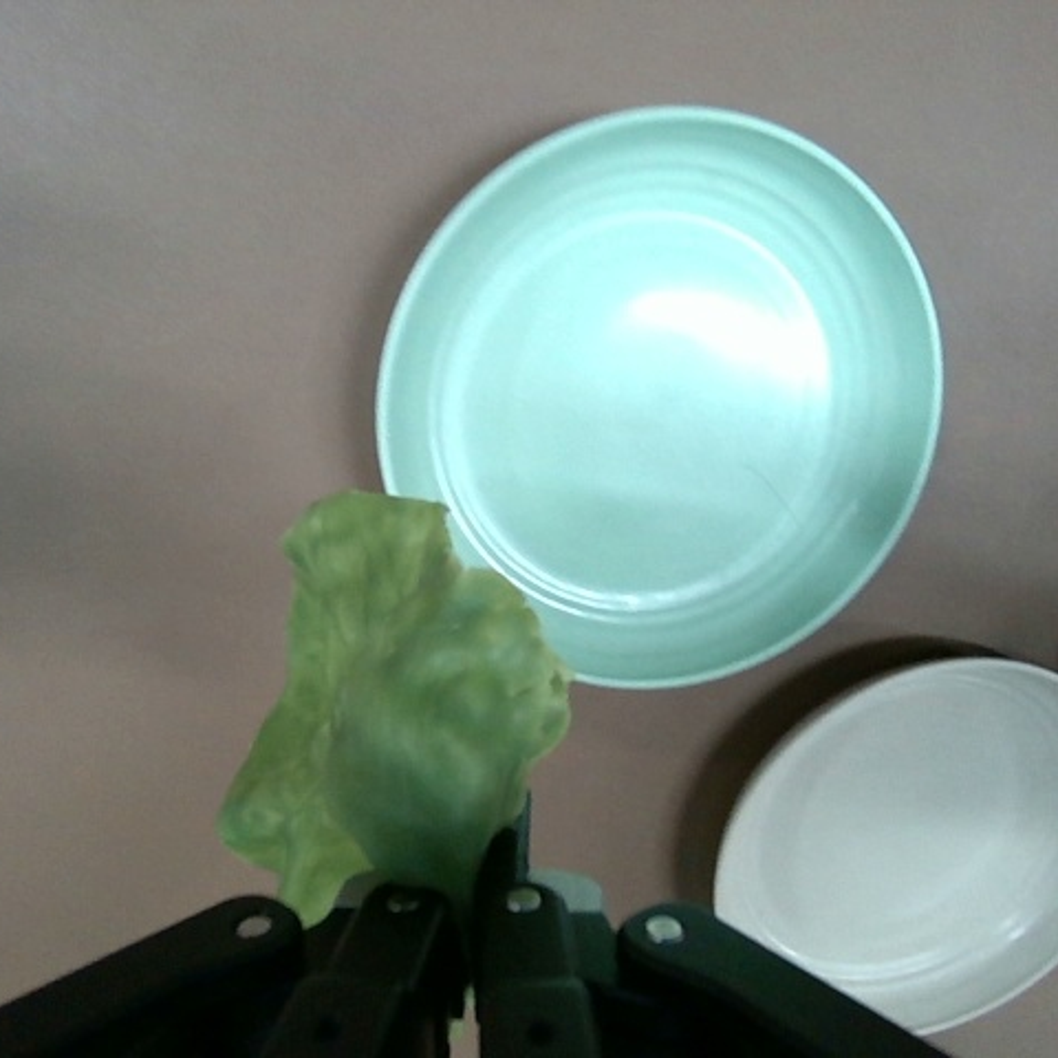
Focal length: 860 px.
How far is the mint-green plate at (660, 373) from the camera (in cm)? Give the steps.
Actual size: about 19.5 cm
Opposite edges: (475, 189), (869, 574)
Size in the image = sqrt((869 - 475)^2 + (574 - 189)^2) = 551 px
Distance = focal length * actual size / size in the image = 860 * 19.5 / 551 = 30.4 cm
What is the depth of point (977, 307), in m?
0.32
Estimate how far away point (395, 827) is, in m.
0.12
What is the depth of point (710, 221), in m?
0.29
